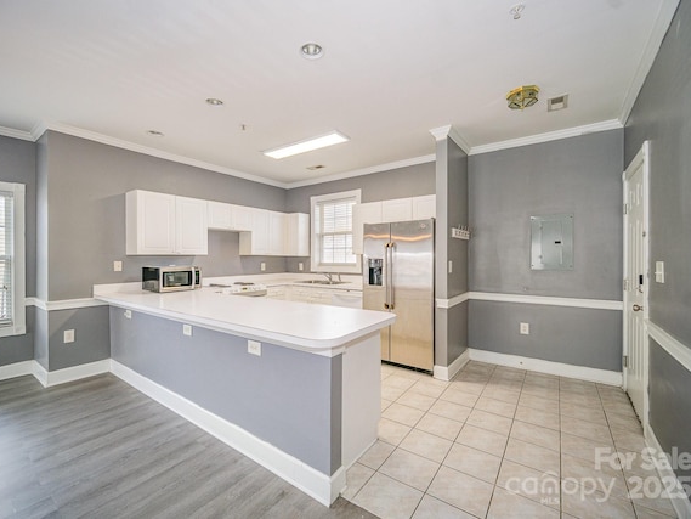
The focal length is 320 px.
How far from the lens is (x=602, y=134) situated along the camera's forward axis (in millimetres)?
3430

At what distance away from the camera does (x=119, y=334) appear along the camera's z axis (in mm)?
3435

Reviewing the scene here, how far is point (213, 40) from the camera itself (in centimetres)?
197

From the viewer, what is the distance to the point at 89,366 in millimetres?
3416

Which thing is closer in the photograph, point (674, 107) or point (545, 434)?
point (674, 107)

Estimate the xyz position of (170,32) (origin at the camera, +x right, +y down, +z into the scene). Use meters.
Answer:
(-1.05, -1.36, 1.88)

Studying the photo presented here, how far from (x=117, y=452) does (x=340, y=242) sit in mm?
3932

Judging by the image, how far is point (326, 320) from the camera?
208 centimetres

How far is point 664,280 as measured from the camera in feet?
6.57

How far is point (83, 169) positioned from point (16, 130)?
0.75 meters

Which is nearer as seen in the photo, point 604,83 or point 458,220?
point 604,83

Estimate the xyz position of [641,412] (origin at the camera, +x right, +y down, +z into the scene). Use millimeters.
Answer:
(2277, 1180, 2591)

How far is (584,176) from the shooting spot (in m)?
3.53

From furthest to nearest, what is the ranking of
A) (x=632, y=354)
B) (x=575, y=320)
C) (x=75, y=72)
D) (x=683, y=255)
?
(x=575, y=320)
(x=632, y=354)
(x=75, y=72)
(x=683, y=255)

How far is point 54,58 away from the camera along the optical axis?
2110 millimetres

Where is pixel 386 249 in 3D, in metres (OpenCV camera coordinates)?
(0.49, -0.12, 3.91)

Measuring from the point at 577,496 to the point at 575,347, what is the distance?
214cm

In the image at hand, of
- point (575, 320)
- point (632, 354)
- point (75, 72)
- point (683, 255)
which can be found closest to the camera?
point (683, 255)

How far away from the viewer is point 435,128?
3.41m

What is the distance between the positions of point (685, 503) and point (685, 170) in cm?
163

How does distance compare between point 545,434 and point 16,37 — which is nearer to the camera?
point 16,37

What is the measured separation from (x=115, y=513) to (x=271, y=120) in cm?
313

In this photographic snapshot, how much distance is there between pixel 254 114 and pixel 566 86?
2.65 meters
